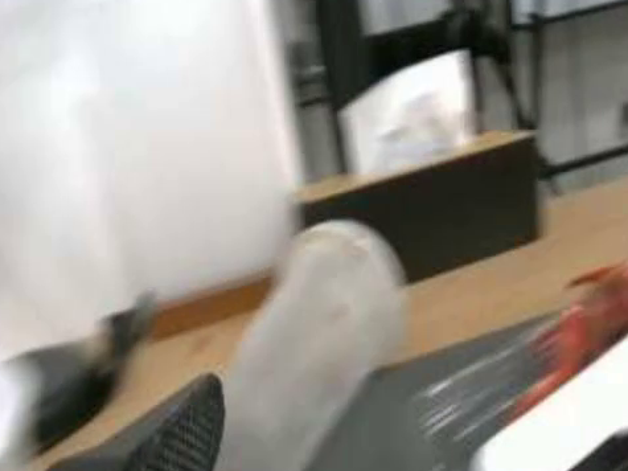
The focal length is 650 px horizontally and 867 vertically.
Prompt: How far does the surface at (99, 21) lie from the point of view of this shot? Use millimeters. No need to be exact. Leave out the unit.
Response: 659

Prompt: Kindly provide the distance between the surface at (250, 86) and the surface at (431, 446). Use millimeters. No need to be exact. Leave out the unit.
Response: 350

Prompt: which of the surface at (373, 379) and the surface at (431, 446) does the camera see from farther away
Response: surface at (373, 379)

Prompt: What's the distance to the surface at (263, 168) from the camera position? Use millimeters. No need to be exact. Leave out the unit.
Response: 646

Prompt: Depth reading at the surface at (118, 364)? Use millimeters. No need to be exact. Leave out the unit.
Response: 615

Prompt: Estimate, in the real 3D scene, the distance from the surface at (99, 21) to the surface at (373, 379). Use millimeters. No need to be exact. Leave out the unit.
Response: 383

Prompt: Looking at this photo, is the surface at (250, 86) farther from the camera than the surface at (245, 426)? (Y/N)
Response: Y

